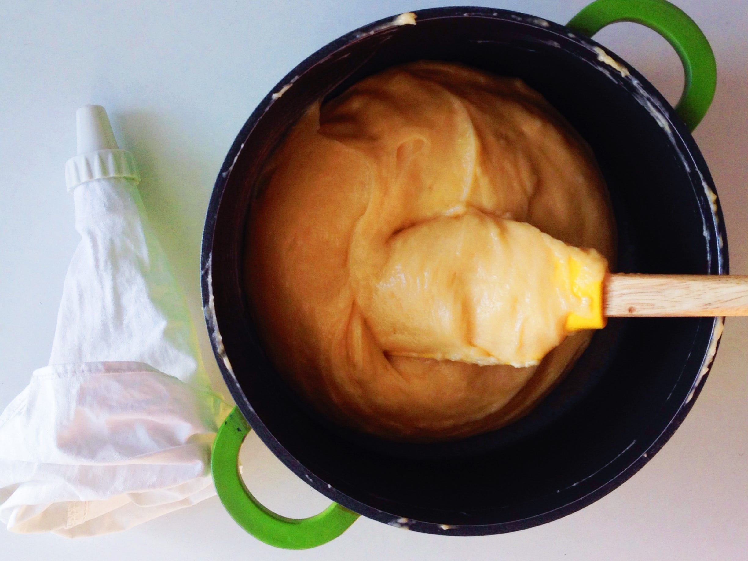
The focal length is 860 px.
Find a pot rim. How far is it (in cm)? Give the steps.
Position in the image: (593, 59)
Edges: (279, 456), (638, 74)
Apparent size = √((638 - 279)² + (456 - 74)²) = 524 px
Real size ≈ 21.3 cm
Depth = focal length × real size / apparent size = 860 × 21.3 / 524 = 35.0 cm
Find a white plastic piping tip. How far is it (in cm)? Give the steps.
Position in the image: (93, 130)
Edges: (87, 105), (99, 149)
Apparent size = √((99 - 87)² + (149 - 105)²) = 46 px
Real size ≈ 2.2 cm
Depth = focal length × real size / apparent size = 860 × 2.2 / 46 = 41.1 cm
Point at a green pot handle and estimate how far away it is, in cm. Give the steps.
Position in the image: (259, 513)
Edges: (213, 450), (321, 544)
Apparent size = √((321 - 213)² + (544 - 450)²) = 143 px
Real size ≈ 6.2 cm
Depth = focal length × real size / apparent size = 860 × 6.2 / 143 = 37.3 cm
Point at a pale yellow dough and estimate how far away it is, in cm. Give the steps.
Position in the image: (425, 251)
Edges: (353, 424), (496, 77)
Apparent size = √((496 - 353)² + (424 - 77)²) = 375 px
Real size ≈ 17.0 cm
Depth = focal length × real size / apparent size = 860 × 17.0 / 375 = 39.0 cm
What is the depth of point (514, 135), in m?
0.393
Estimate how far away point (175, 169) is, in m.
0.420
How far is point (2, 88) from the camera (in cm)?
41.6
